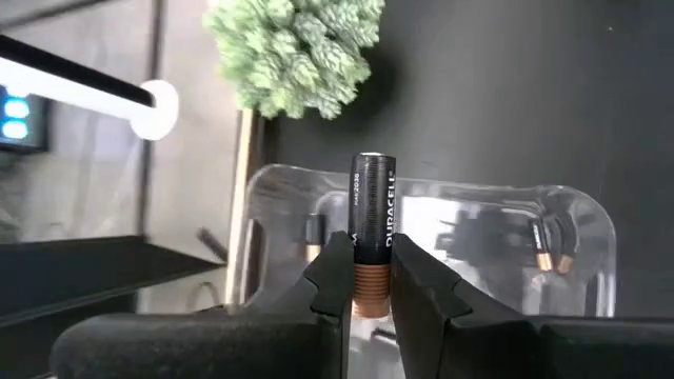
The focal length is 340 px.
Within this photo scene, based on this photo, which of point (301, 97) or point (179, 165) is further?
point (179, 165)

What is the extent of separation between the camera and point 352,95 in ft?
1.016

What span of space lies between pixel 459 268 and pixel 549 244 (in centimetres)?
7.9

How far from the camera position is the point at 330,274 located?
0.075 metres

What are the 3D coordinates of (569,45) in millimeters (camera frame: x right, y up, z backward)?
(206, 132, -303)

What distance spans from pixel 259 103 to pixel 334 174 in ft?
0.388

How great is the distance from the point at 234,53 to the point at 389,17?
18.4cm

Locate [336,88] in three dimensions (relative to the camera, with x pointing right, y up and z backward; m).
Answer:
(-0.003, 0.091, -0.300)

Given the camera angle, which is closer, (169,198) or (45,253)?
(45,253)

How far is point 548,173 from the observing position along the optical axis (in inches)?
11.90

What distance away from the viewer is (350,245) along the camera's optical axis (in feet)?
0.303

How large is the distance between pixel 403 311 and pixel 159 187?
5.987 feet

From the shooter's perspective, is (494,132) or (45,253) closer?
(494,132)

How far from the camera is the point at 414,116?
0.355m

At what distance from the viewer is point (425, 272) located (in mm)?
76

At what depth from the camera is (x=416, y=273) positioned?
76 millimetres

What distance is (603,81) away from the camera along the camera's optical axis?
0.291m
